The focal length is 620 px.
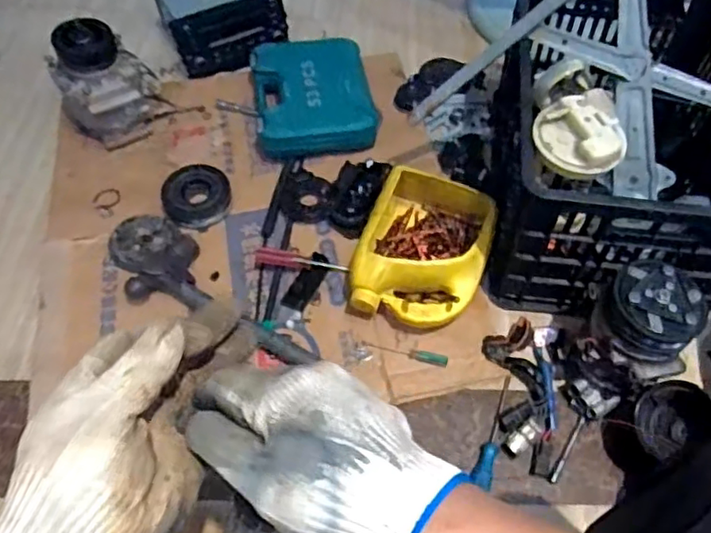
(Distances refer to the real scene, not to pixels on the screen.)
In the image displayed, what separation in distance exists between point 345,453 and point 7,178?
3.344 feet

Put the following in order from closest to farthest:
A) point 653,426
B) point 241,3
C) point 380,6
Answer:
point 653,426
point 241,3
point 380,6

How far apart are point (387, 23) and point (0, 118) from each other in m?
0.769

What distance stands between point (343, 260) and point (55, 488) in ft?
2.260

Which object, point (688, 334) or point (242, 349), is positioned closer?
point (242, 349)

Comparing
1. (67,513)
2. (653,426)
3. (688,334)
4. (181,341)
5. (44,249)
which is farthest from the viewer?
(44,249)

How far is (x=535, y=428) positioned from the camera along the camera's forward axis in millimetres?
806

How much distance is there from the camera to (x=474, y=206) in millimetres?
905

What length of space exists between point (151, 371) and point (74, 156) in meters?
0.879

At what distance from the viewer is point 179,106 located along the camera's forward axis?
1172 millimetres

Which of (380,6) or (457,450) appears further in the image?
(380,6)

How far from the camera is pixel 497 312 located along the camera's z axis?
2.982ft

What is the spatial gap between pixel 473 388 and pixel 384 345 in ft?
0.458

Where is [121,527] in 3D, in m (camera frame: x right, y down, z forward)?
(-0.108, 0.121, 0.303)

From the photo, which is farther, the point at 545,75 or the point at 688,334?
the point at 545,75

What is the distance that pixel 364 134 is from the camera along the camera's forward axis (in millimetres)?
1057

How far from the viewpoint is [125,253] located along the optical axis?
0.966 meters

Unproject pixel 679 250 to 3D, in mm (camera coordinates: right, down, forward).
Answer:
(409, -20, 739)

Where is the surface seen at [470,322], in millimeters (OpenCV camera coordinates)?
(170, 82, 890)

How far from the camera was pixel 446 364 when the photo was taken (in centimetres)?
85.8

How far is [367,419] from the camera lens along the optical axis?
31.0 centimetres

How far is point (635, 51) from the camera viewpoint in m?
0.786

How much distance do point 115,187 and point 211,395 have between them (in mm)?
817
